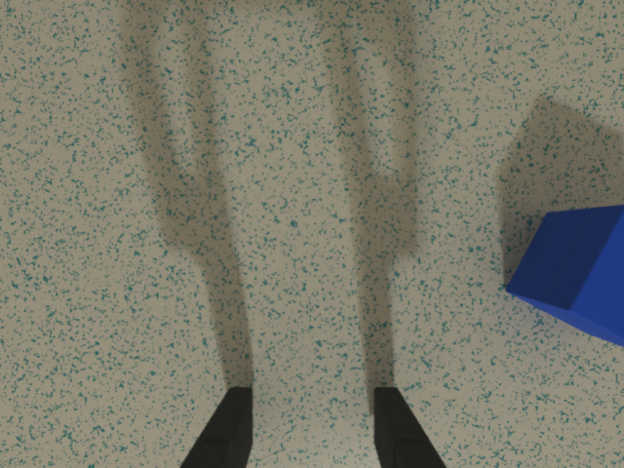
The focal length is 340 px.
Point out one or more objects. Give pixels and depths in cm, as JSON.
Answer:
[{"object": "block", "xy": [577, 270], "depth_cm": 10.2}]

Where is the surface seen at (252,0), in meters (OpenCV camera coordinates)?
(-0.024, -0.095, 0.136)

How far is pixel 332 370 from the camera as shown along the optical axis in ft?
0.442

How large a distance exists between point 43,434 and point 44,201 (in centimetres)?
9.7

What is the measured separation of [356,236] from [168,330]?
8.6 cm

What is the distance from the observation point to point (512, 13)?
0.133 meters

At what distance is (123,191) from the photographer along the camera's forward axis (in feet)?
0.453

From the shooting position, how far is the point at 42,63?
13.9 cm

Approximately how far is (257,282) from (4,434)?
124 mm

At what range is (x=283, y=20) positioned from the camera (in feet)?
0.446

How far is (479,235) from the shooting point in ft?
0.436

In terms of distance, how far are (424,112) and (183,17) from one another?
4.16 inches

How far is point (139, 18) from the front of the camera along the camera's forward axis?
138 millimetres

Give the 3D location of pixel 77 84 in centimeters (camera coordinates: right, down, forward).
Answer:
(-9.7, -6.2, 13.9)

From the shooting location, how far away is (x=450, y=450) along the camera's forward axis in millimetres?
133
